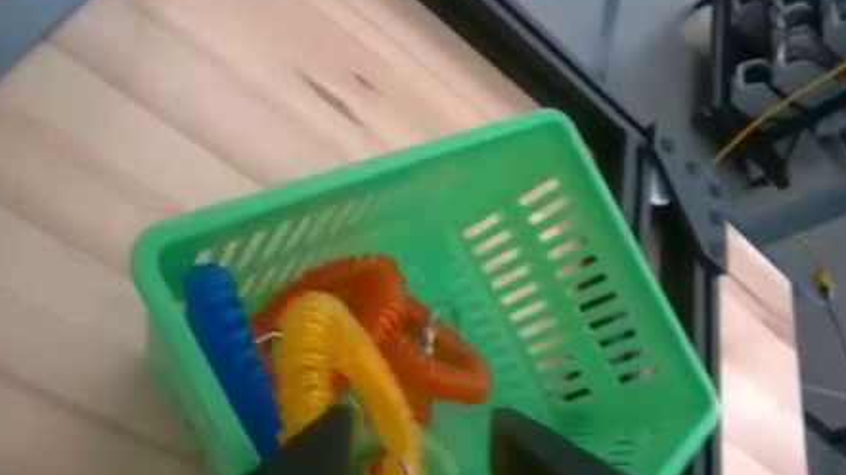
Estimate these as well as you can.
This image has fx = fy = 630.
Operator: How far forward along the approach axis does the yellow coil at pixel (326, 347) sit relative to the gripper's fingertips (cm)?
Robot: 2.7
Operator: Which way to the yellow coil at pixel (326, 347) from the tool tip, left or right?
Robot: left
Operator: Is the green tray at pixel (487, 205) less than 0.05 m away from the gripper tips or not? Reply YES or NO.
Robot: NO.
